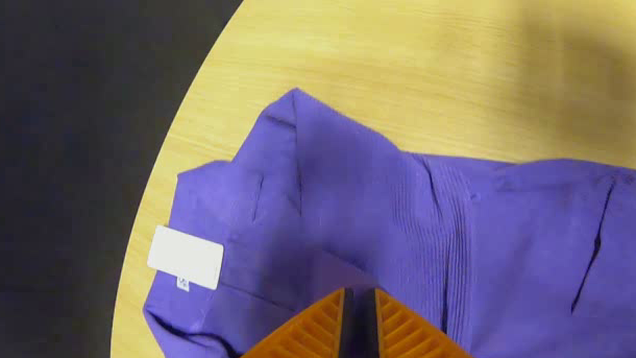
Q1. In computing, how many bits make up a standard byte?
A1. A standard byte is made up of eight bits.

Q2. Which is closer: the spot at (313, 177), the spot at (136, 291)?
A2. the spot at (313, 177)

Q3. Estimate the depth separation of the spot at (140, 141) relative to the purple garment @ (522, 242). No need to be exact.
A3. about 121 mm

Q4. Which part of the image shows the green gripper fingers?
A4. The gripper fingers are orange, not green, and they appear at the bottom of the image.

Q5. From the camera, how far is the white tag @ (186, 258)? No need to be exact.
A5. about 311 mm

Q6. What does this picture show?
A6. A crumpled purple garment with a white tag lies on a pale wooden surface with a curved edge, with orange gripper fingers at the bottom of the view.

